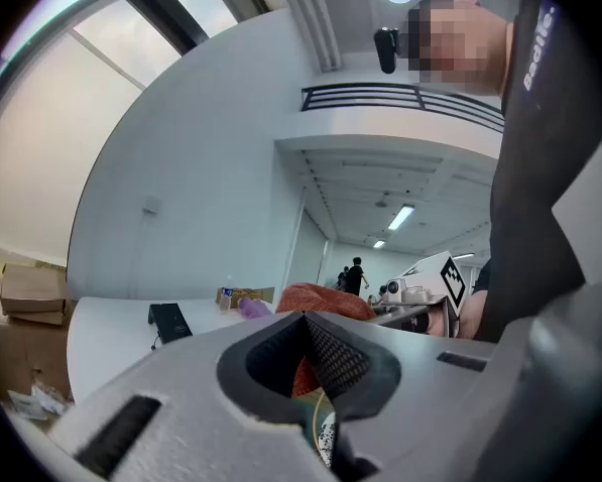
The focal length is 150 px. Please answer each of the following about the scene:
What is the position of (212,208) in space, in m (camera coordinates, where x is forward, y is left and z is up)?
(0.998, 0.643, 0.235)

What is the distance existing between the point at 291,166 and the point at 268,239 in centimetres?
108.3

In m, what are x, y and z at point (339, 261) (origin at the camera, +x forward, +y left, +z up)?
(5.233, -1.346, -0.732)

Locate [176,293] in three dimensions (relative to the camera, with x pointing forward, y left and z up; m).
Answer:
(0.807, 0.807, -0.350)

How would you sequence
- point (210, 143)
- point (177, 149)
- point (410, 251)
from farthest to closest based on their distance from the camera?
point (410, 251) → point (210, 143) → point (177, 149)

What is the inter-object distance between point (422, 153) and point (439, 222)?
2531 millimetres

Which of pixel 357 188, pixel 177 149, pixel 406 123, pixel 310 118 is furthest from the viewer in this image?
pixel 357 188

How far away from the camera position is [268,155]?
4.878ft

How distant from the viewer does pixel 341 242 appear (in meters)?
5.337

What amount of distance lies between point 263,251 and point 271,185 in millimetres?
770

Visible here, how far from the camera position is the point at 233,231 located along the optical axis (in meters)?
1.237

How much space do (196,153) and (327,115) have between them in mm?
1332

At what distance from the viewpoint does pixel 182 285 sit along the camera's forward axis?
841 mm

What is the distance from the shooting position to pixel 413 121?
100.4cm

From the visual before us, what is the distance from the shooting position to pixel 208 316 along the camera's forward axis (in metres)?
0.684

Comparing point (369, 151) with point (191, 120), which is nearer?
point (191, 120)

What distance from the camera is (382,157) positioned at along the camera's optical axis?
166.3 cm

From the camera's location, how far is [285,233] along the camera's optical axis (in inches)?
85.96

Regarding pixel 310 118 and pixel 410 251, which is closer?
pixel 310 118

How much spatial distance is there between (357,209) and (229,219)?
2.863 m

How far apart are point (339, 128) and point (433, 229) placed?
3581 mm

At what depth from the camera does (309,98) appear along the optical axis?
168.4 centimetres

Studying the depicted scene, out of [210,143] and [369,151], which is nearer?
[210,143]
